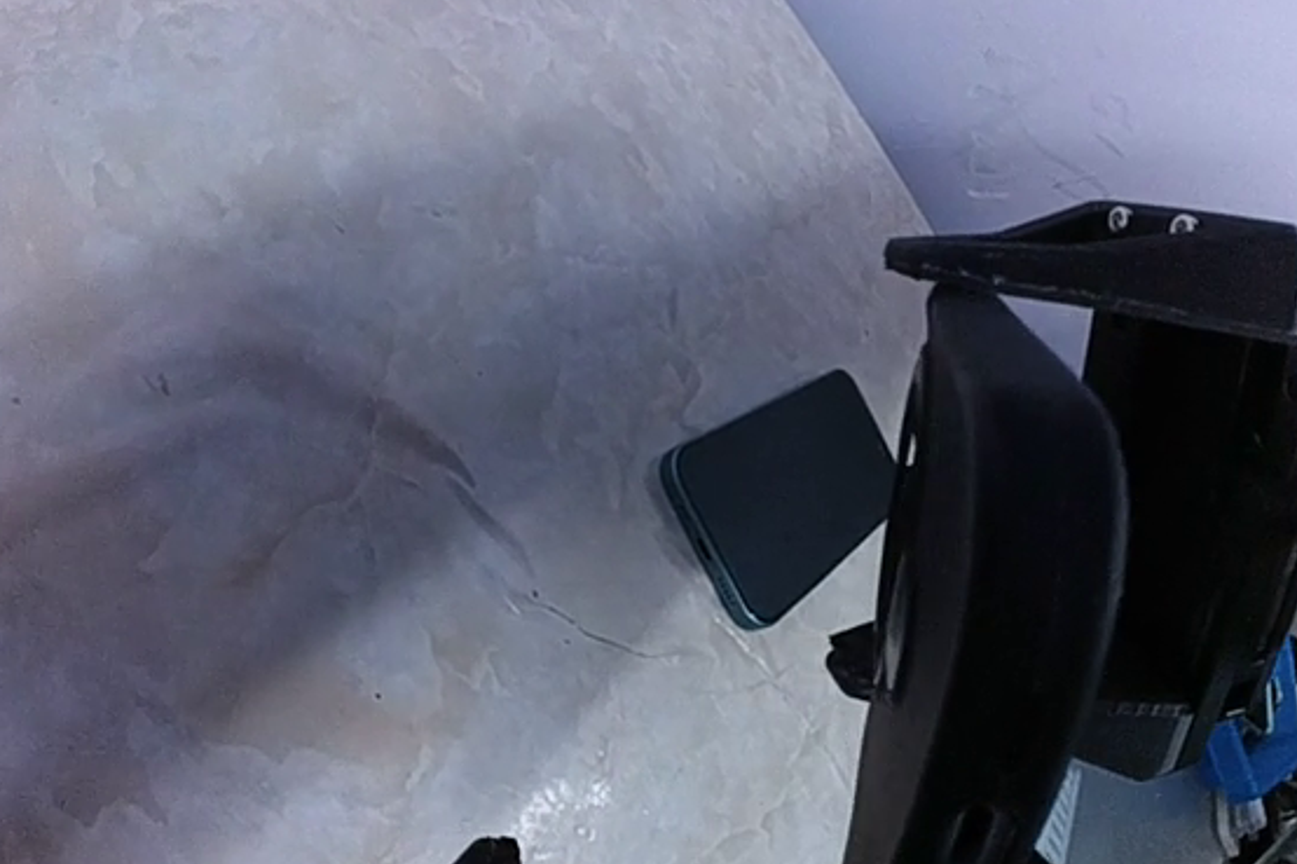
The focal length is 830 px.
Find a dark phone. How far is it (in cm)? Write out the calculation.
Location: (776, 492)
Edge pixels: (750, 416), (828, 573)
Span in pixels = √((828 - 750)² + (573 - 416)²) = 175 px
Physical span ≈ 6.9 cm
Distance = focal length · physical span / span in pixels = 830 · 6.9 / 175 = 32.7 cm
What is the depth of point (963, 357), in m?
0.080
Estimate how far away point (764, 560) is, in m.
0.298
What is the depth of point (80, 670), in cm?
12.6
